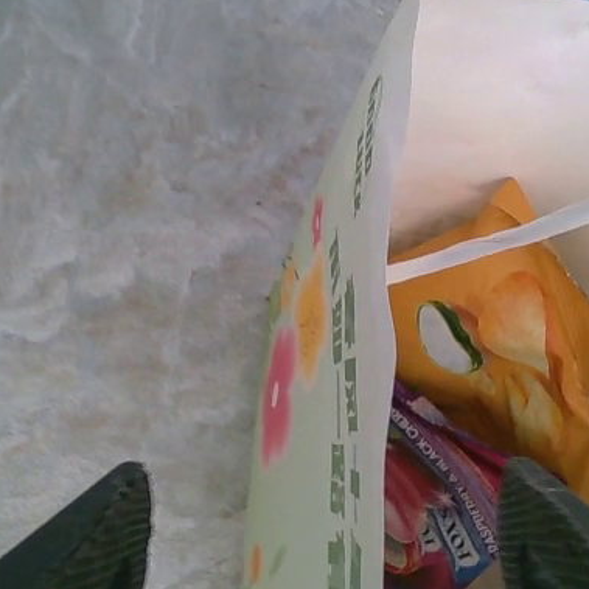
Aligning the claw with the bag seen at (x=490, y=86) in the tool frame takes 5 cm right and 4 cm up.
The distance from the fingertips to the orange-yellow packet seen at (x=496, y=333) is 17 cm.
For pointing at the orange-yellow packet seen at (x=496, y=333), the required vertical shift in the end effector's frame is down.
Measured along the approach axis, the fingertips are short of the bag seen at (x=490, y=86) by 13 cm.
